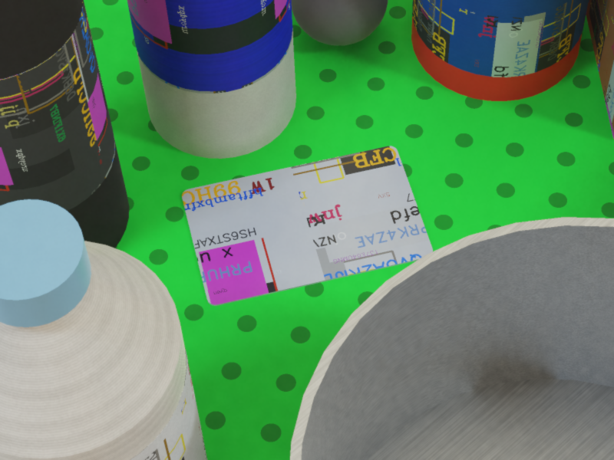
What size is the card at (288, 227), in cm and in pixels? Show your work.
True size ≈ 8.6 cm
Edge pixels: (195, 249), (414, 199)
Size in the image = √((414 − 195)² + (249 − 199)²) = 225 px
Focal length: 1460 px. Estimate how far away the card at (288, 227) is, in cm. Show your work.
Distance from the camera = focal length × true size / size in the image = 1460 × 8.6 / 225 = 55.8 cm
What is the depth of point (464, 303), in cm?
45.9
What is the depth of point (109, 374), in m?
0.380
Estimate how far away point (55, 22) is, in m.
0.445
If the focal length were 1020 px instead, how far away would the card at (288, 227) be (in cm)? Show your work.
Distance from the camera = focal length × true size / size in the image = 1020 × 8.6 / 225 = 39.0 cm
